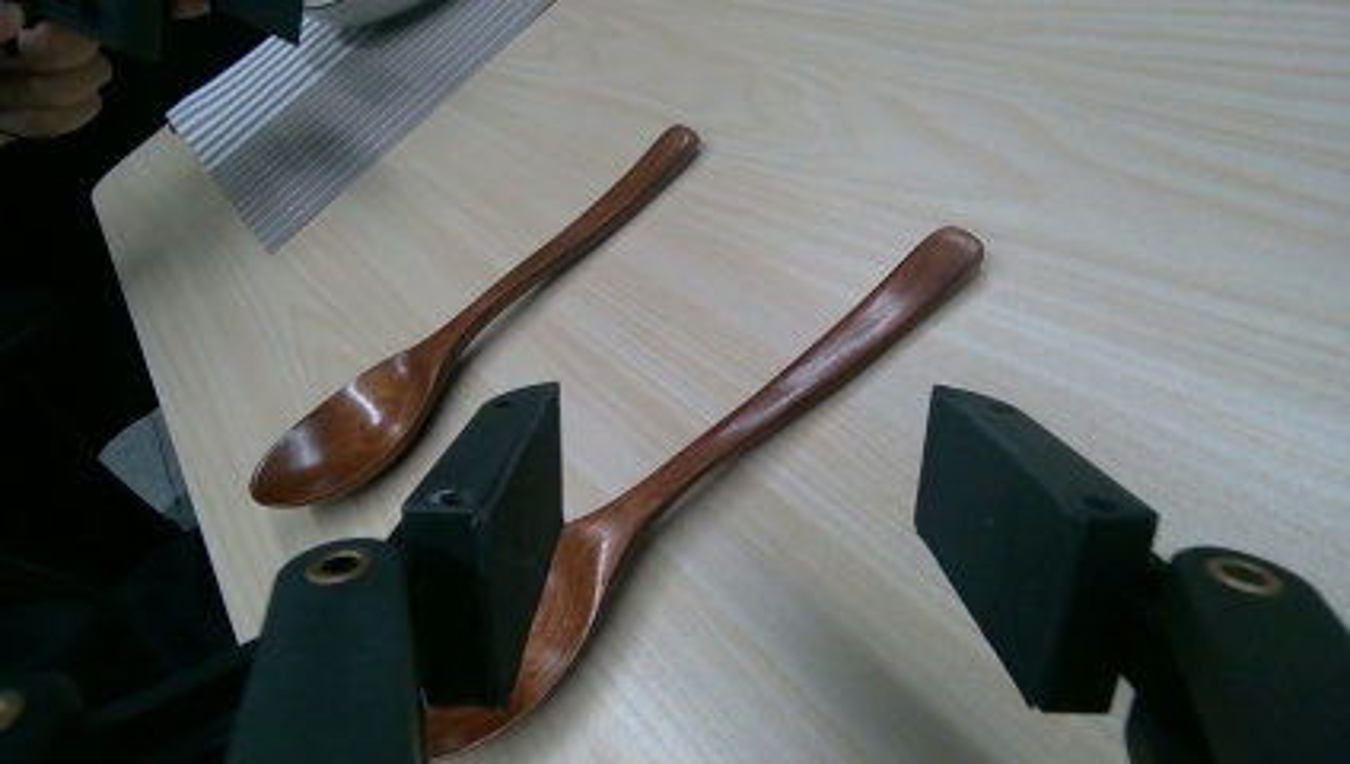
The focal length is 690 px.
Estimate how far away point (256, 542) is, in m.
0.222
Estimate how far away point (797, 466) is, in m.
0.162
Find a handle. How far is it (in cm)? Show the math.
Location: (924, 278)
Endpoints: (624, 525), (974, 238)
Size in pixels = sqrt((974 - 624)^2 + (525 - 238)^2) = 453 px
Real size: about 10.8 cm
Distance = focal length * real size / size in pixels = 690 * 10.8 / 453 = 16.5 cm
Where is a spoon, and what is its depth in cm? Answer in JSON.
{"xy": [348, 437], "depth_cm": 21.2}
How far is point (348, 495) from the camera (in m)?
0.217
